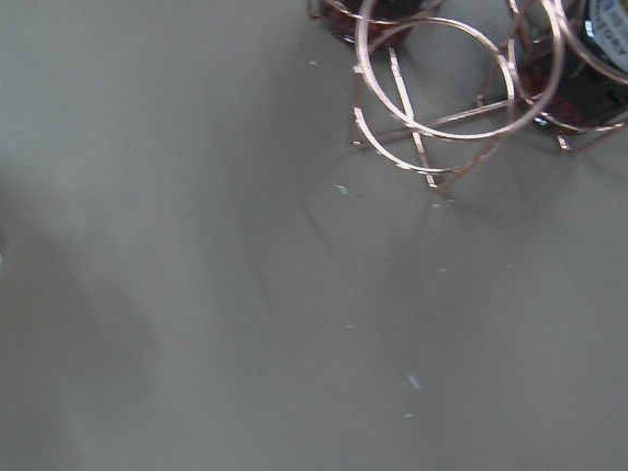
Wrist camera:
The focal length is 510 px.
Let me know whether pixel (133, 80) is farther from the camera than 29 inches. Nope.
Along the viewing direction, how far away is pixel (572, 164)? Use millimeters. 334
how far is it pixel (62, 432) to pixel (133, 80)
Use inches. 9.2
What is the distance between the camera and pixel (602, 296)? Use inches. 12.7
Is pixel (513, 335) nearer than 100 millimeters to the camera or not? Nope.
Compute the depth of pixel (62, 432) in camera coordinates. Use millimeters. 321
